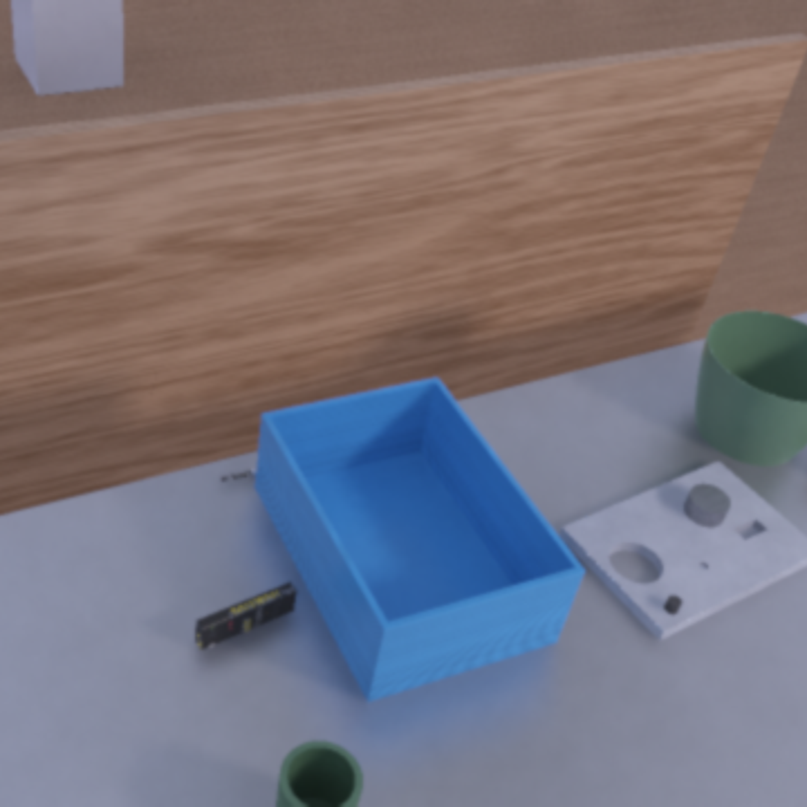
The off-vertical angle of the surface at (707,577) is 88 deg.
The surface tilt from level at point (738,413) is 80 deg.
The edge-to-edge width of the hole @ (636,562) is 1.8 inches.
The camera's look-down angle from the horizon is 40 deg.
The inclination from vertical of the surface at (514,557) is 0 deg.
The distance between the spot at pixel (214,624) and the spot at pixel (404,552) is 7.5 inches.
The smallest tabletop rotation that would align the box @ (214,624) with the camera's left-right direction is 35 deg.
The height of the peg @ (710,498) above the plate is 0.7 inches.
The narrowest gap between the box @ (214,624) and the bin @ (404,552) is 0.8 inches.
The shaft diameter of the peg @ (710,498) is 1.4 inches.
